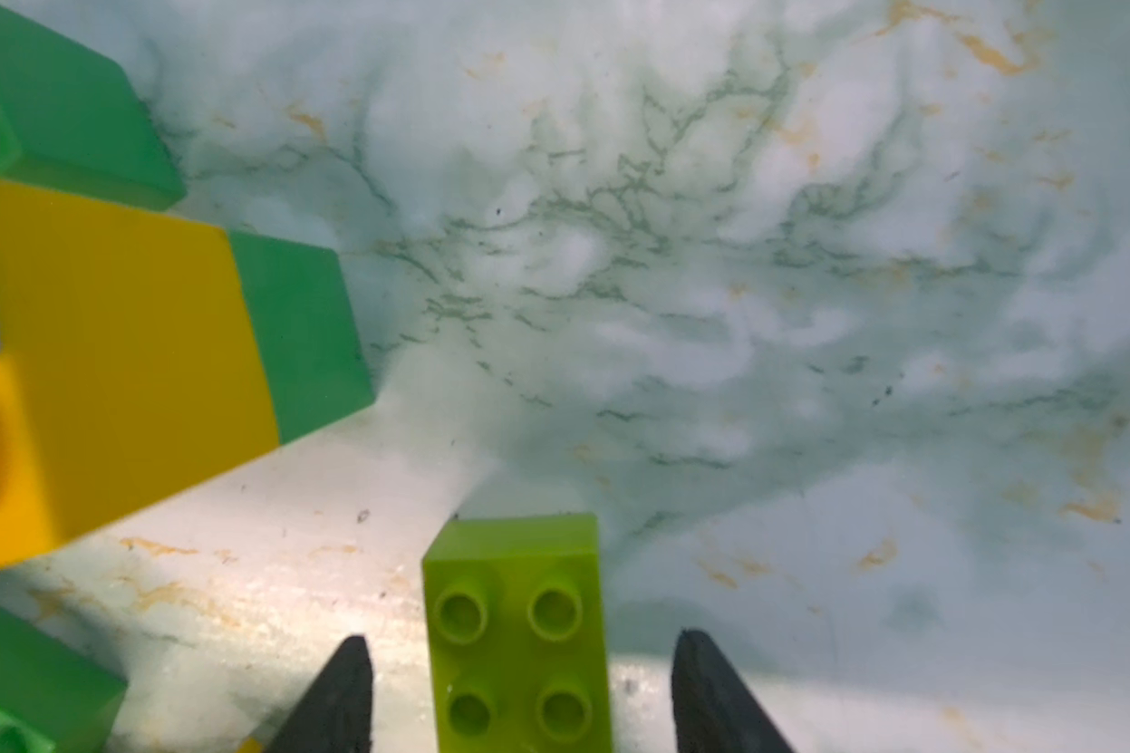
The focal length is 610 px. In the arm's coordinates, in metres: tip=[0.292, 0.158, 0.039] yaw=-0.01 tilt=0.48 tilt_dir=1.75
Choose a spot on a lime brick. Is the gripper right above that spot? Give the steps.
Lime brick: at (519, 732)
Spot straight below the gripper: (509, 670)
Offset right in the picture: about 0.002 m
Offset up in the picture: about -0.006 m
Picture right, in the arm's axes = (cos(yaw), sin(yaw)) = (cos(-0.01), sin(-0.01)) = (1.000, -0.010)
Picture up, in the arm's axes = (-sin(yaw), cos(yaw)) = (0.010, 1.000)
Move = offset right * picture right + offset up * picture up = 0.002 * (1.000, -0.010) + (-0.006) * (0.010, 1.000) = (0.002, -0.006) m
New position = tip + move = (0.292, 0.158) + (0.002, -0.006) = (0.294, 0.152) m
Length of the move = sqrt(0.002^2 + (-0.006)^2) = 0.006 m
Lined up (within 0.02 m)? 0.006 < 0.02, so yes
